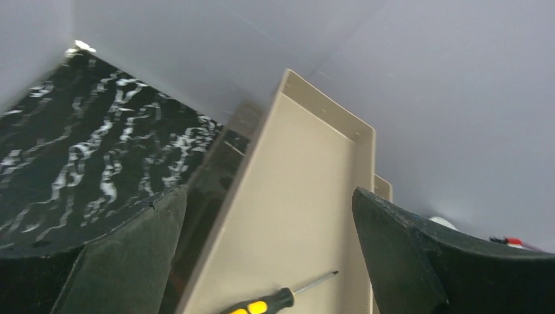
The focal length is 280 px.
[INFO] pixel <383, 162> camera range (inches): 25
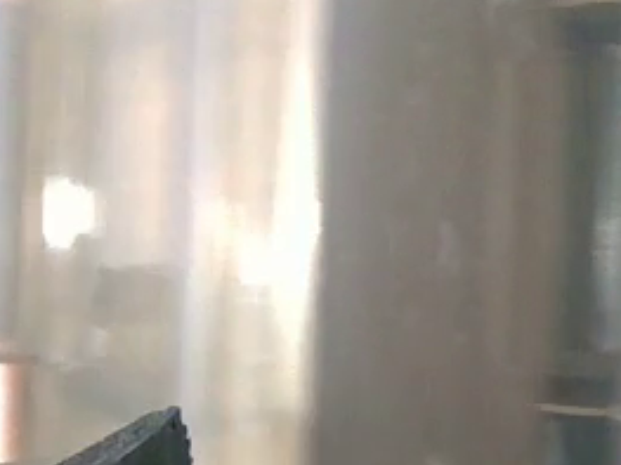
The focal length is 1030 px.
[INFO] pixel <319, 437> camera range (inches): 7
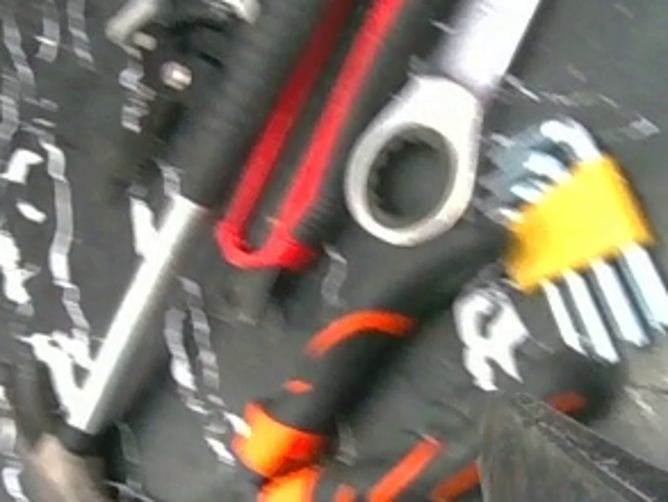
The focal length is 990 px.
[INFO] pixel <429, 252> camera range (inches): 10
